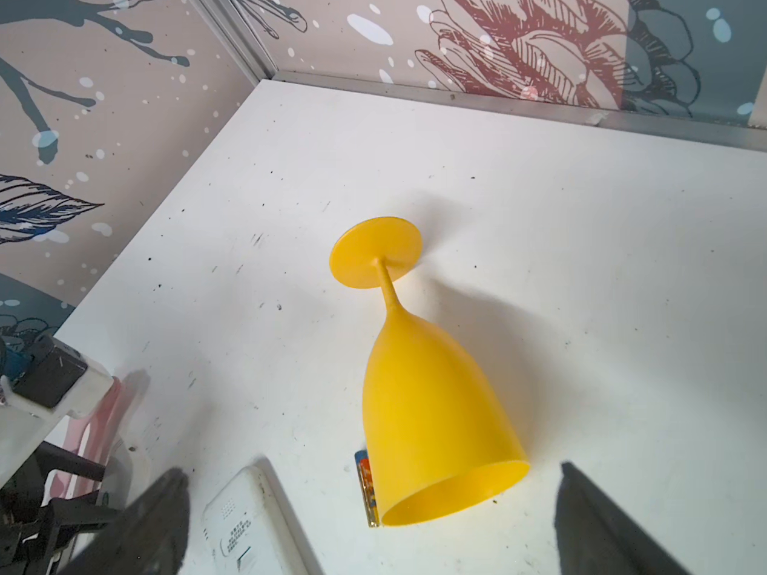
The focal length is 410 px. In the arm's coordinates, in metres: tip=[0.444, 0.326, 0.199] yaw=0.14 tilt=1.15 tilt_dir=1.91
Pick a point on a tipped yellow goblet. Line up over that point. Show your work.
Tipped yellow goblet: at (428, 402)
Spot straight below the gripper: (500, 539)
Offset right in the image ≈ -0.014 m
Offset up in the image ≈ 0.052 m
Image right, in the arm's axes = (cos(yaw), sin(yaw)) = (cos(0.14), sin(0.14)) = (0.990, 0.140)
Image up, in the arm's axes = (-sin(yaw), cos(yaw)) = (-0.140, 0.990)
Move = offset right * image right + offset up * image up = -0.014 * (0.990, 0.140) + 0.052 * (-0.140, 0.990) = (-0.021, 0.050) m
New position = tip + move = (0.444, 0.326) + (-0.021, 0.050) = (0.423, 0.376) m
Distance to move = sqrt((-0.021)^2 + 0.050^2) = 0.054 m
Lined up before the move (within 0.02 m)? 0.054 >= 0.02, so no
